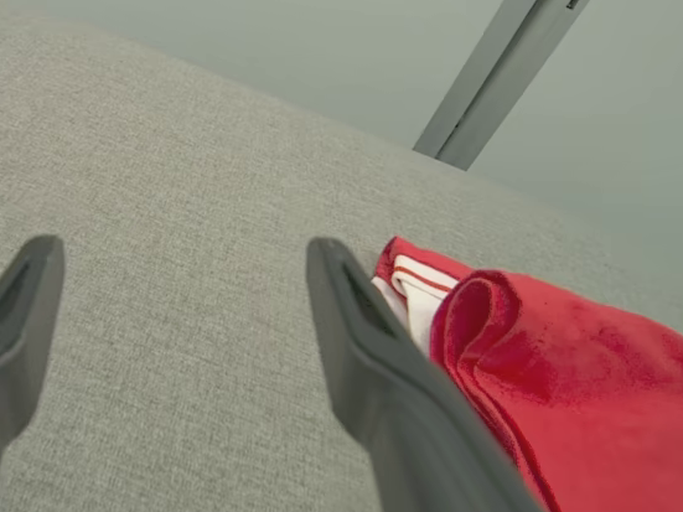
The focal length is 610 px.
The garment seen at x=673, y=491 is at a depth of 24.6 cm.
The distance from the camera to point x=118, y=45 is 41.4 cm.
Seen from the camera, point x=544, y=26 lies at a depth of 72.6 cm.
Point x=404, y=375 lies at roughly 8.1 cm from the camera.
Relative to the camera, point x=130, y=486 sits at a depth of 17.6 cm.
